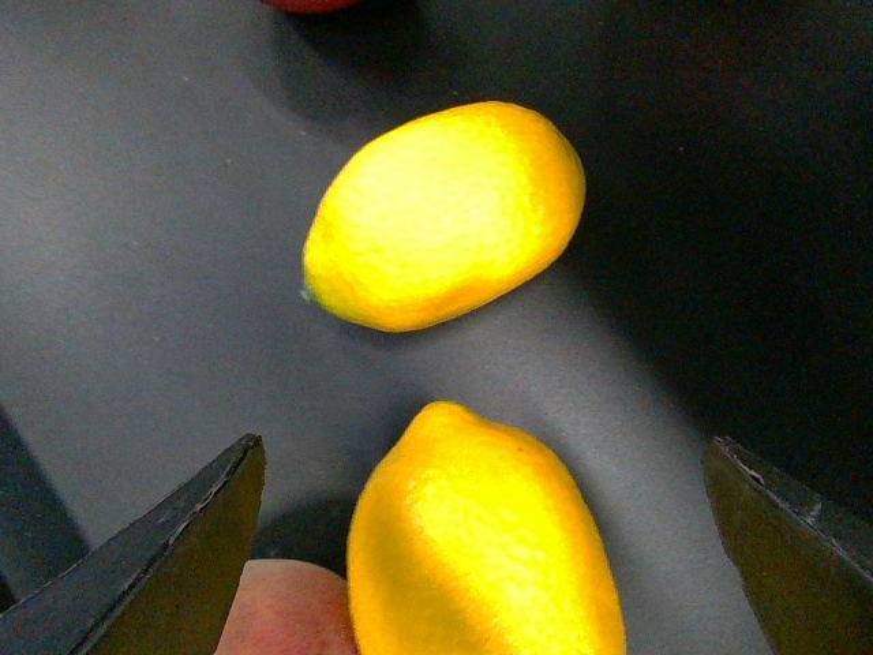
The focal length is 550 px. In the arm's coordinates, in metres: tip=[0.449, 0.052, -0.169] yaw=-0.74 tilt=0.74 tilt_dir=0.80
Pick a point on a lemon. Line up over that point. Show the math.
Lemon: at (486, 539)
Where the gripper would land: (466, 455)
Offset right in the image ≈ 0.003 m
Offset up in the image ≈ -0.017 m
Image right, in the arm's axes = (cos(yaw), sin(yaw)) = (cos(-0.74), sin(-0.74)) = (0.738, -0.674)
Image up, in the arm's axes = (-sin(yaw), cos(yaw)) = (0.674, 0.738)
Move = offset right × image right + offset up × image up = 0.003 × (0.738, -0.674) + (-0.017) × (0.674, 0.738) = (-0.009, -0.015) m
Target = tip + move = (0.449, 0.052) + (-0.009, -0.015) = (0.440, 0.037) m
Length of the move = √((-0.009)² + (-0.015)²) = 0.017 m
Lined up before the move (within 0.02 m)? 0.017 < 0.02, so yes
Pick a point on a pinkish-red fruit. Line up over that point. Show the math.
Pinkish-red fruit: at (278, 607)
Where the gripper would land: (466, 455)
Offset right in the image ≈ -0.042 m
Offset up in the image ≈ -0.034 m
Image right, in the arm's axes = (cos(yaw), sin(yaw)) = (cos(-0.74), sin(-0.74)) = (0.738, -0.674)
Image up, in the arm's axes = (-sin(yaw), cos(yaw)) = (0.674, 0.738)
Move = offset right × image right + offset up × image up = -0.042 × (0.738, -0.674) + (-0.034) × (0.674, 0.738) = (-0.054, 0.003) m
Target = tip + move = (0.449, 0.052) + (-0.054, 0.003) = (0.395, 0.055) m
Length of the move = √((-0.054)² + 0.003²) = 0.054 m
Lined up before the move (within 0.02 m)? 0.054 ≥ 0.02, so no
